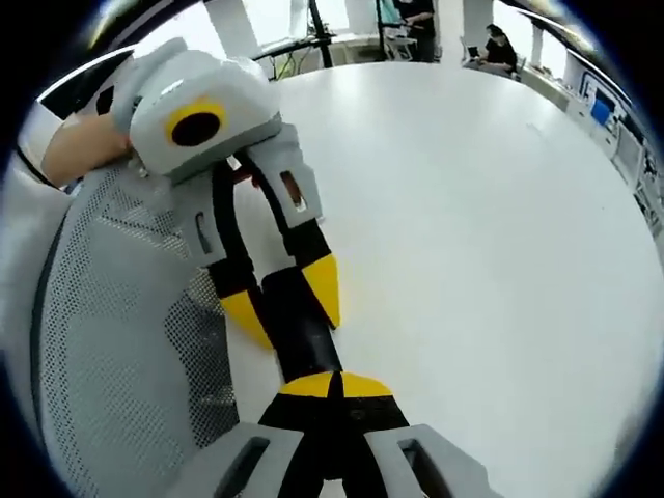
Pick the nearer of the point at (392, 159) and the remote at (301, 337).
remote at (301, 337)

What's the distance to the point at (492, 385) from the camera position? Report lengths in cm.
10.7

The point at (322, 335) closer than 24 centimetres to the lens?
Yes.

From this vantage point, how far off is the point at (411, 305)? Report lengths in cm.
14.5

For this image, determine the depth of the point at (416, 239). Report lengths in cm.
16.6

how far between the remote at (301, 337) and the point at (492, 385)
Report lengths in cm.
14.0

